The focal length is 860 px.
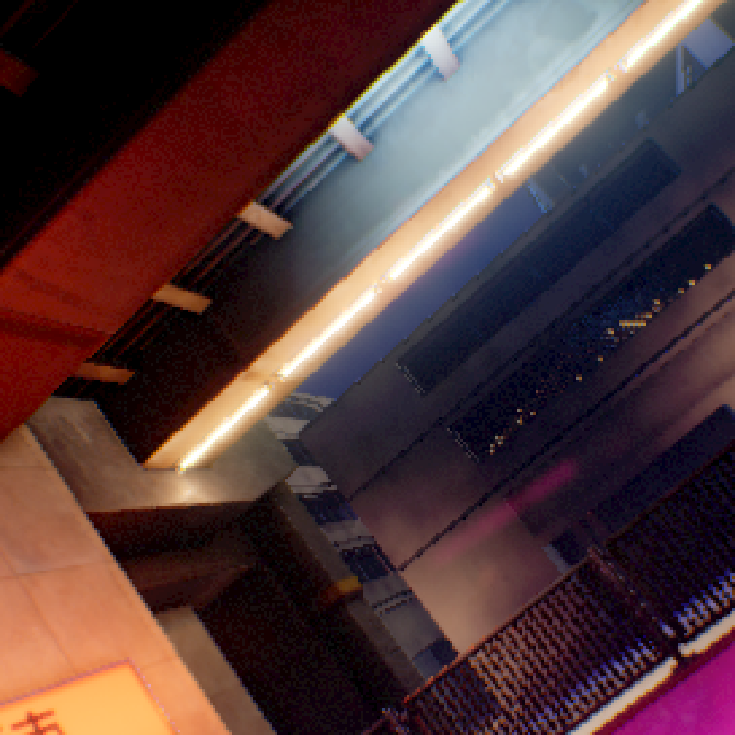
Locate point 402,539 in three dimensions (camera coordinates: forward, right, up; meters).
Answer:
(29.22, 1.30, -5.96)

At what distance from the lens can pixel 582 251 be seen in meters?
29.2

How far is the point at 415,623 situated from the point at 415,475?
33.4ft

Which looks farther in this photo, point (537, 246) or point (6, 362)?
point (537, 246)

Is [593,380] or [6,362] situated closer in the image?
[6,362]

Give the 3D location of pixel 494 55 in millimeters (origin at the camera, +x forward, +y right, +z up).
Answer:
(12967, 1937, 4598)

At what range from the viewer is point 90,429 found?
14.0m

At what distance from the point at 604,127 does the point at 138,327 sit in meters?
46.6

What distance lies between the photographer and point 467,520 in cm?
2848

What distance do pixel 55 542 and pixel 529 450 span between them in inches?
772

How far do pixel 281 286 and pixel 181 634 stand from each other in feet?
23.6

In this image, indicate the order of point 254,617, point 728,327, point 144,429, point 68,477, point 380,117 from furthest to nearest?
1. point 728,327
2. point 254,617
3. point 144,429
4. point 380,117
5. point 68,477

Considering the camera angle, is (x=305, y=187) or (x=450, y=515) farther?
(x=450, y=515)

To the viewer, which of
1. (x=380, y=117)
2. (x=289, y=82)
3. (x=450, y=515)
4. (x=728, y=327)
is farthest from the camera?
(x=450, y=515)

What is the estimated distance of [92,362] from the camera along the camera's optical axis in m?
13.6

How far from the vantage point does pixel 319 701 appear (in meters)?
17.4

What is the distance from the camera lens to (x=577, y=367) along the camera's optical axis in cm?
2878

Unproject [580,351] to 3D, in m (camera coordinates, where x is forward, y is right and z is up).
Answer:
(28.80, 7.33, 0.50)

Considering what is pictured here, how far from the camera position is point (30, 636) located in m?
9.24

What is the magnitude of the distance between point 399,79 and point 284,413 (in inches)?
1302

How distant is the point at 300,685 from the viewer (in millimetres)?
17629

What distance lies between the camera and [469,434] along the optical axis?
98.0 ft

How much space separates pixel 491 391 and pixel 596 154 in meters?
37.0
